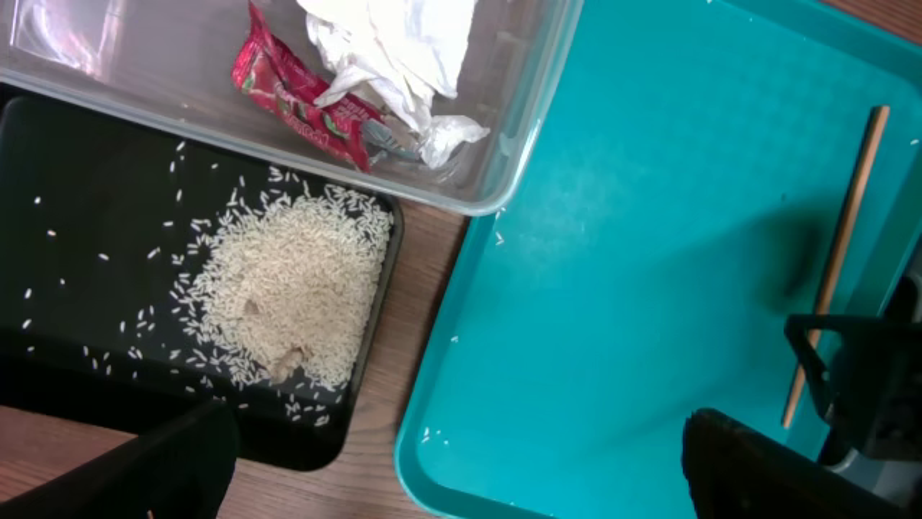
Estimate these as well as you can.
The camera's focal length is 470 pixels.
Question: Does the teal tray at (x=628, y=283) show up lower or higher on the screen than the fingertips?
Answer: higher

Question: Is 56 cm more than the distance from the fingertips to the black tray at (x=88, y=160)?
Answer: yep

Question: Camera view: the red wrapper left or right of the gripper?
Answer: left

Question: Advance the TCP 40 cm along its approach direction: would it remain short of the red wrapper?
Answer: nope

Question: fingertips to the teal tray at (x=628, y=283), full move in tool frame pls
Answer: right: 11.7 cm, down: 8.8 cm, forward: 22.1 cm

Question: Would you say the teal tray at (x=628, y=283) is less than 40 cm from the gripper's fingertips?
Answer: yep

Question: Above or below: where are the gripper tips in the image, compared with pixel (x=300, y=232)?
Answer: below

